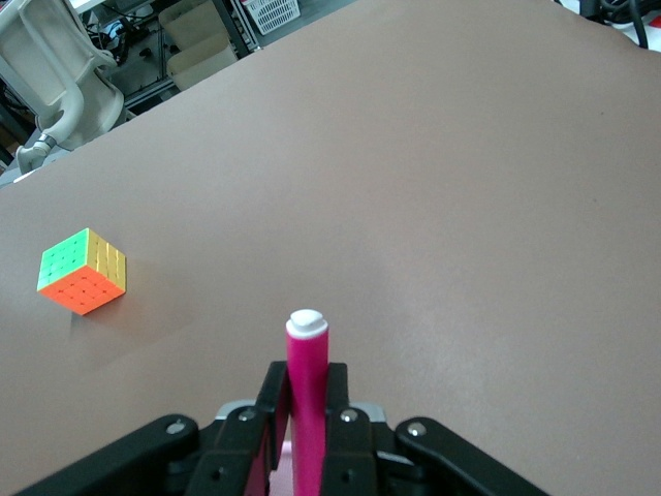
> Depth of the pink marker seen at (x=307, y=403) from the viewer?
14.3 centimetres
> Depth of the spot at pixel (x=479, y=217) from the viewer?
35.6 centimetres
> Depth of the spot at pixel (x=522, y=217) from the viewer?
34.3 centimetres
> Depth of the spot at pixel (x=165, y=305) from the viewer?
42.0 centimetres
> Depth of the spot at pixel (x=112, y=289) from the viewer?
44.1 centimetres
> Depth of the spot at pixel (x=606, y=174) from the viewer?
33.9 centimetres
